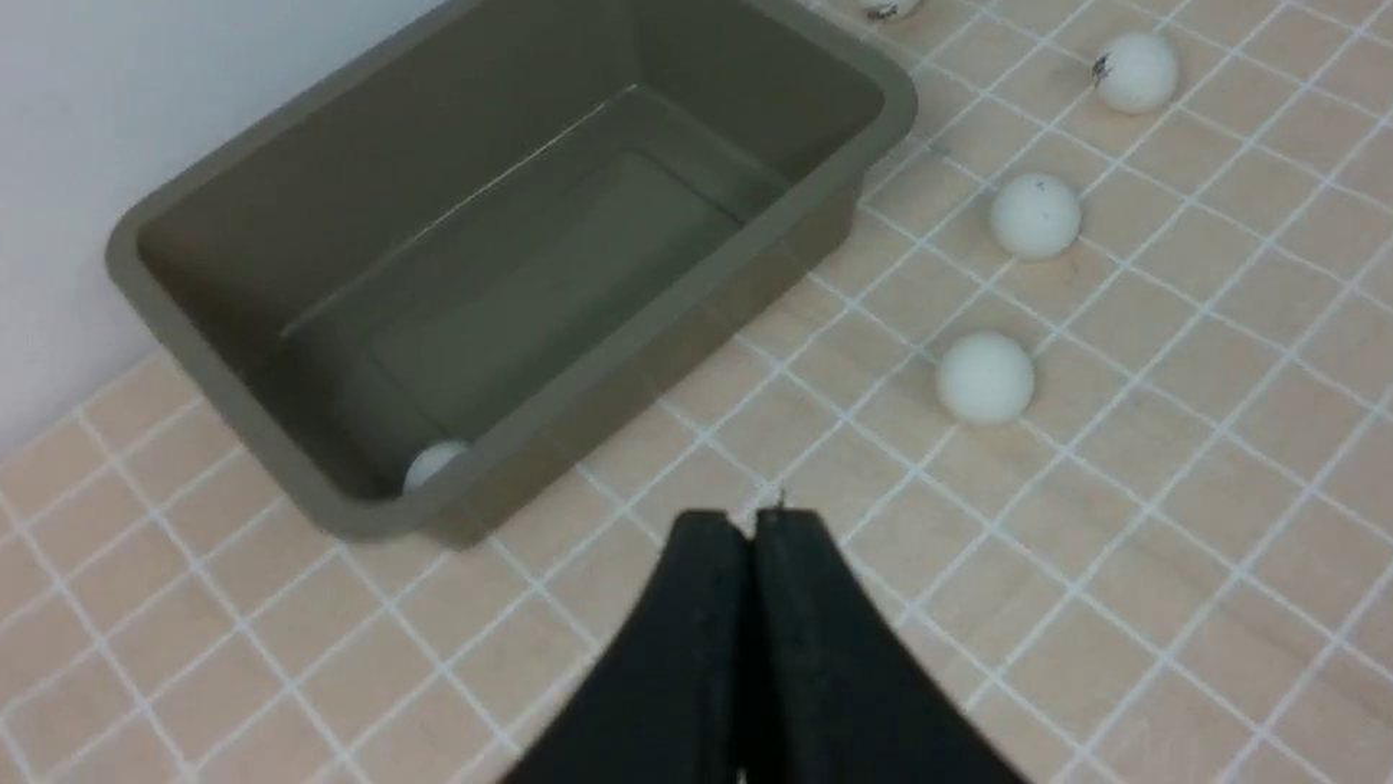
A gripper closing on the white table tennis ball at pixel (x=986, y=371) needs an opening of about 4 cm.
